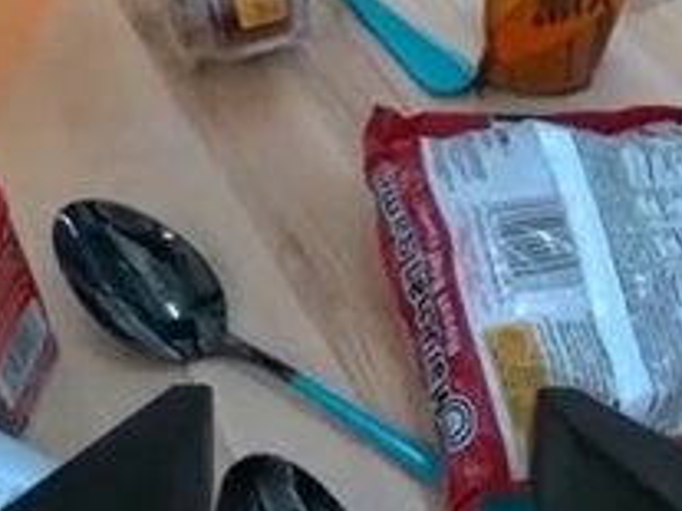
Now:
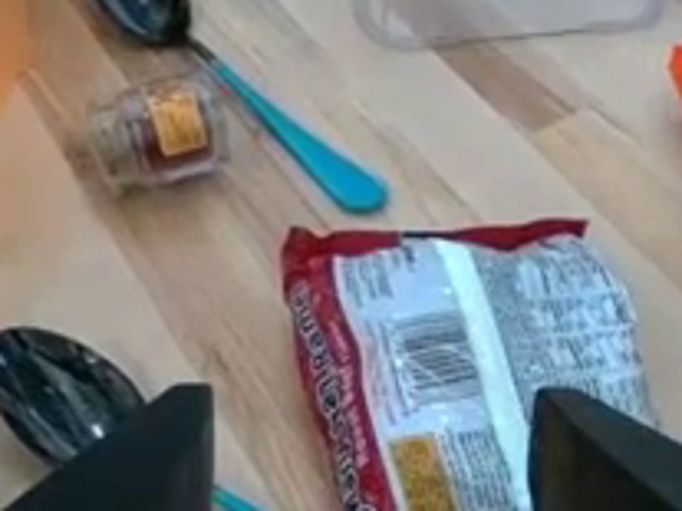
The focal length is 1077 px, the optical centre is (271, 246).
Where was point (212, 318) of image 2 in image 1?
[289, 199]
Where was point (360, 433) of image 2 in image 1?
[451, 320]
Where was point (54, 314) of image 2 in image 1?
[127, 188]
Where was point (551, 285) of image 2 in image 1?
[656, 172]
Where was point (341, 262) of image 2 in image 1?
[429, 143]
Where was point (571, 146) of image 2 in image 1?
[668, 34]
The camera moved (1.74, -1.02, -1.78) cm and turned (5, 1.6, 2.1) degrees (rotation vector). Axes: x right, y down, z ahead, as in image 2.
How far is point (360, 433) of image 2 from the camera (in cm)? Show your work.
Same point in image 1: (451, 320)
Lens distortion: small
Without the rotation = (451, 320) rotated by (-5, -1.6, -2.1) degrees = (426, 409)
Shift in x = 426 - 360 = 66 px
Pixels from centre = 426 - 271 = 155 px
Depth = (focal length · move right - pixels from centre · move ahead) / shift = (1077 · 1.74 - 155 · (-1.78)) / 66 = (1873.98 - (-275.9)) / 66 = 2149.88 / 66 = 32.6 cm
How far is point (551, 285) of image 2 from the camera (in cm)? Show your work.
Same point in image 1: (656, 172)
Lens distortion: small
Without the rotation = (656, 172) rotated by (-5, -1.6, -2.1) degrees = (620, 253)
Shift in x = 620 - 551 = 69 px
Pixels from centre = 620 - 271 = 349 px
Depth = (focal length · move right - pixels from centre · move ahead) / shift = (1077 · 1.74 - 349 · (-1.78)) / 69 = (1873.98 - (-621.22)) / 69 = 2495.2 / 69 = 36.2 cm
